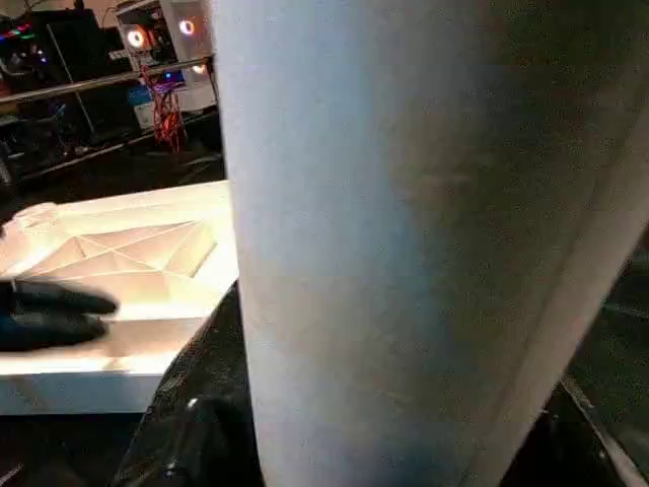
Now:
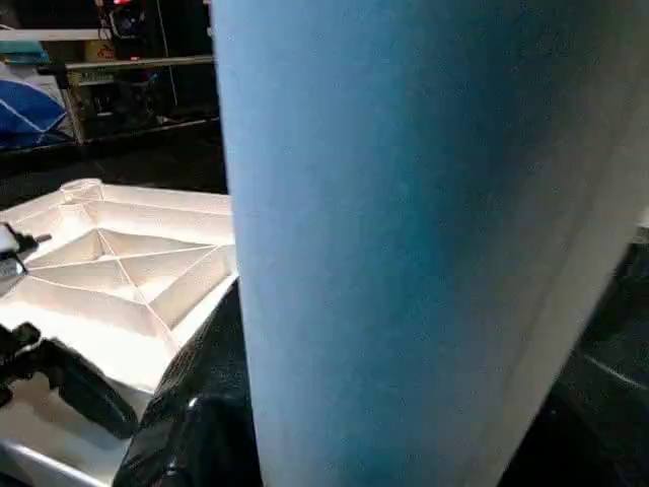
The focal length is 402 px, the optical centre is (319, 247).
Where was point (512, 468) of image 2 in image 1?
on the gripper
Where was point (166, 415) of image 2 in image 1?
on the gripper
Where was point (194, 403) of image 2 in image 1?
on the gripper
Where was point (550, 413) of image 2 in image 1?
on the gripper
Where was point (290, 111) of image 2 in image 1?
out of view
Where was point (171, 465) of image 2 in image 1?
on the gripper
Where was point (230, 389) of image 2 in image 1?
on the gripper
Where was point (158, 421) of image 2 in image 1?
on the gripper
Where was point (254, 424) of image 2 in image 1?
on the gripper
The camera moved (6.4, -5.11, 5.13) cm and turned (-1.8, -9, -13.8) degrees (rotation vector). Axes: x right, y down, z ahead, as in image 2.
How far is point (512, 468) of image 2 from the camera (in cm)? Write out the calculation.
Same point in image 1: it moves with the camera, so can't triangulate
Depth ≈ 6.6 cm
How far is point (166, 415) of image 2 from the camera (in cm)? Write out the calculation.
Same point in image 1: it moves with the camera, so can't triangulate
Depth ≈ 6.5 cm
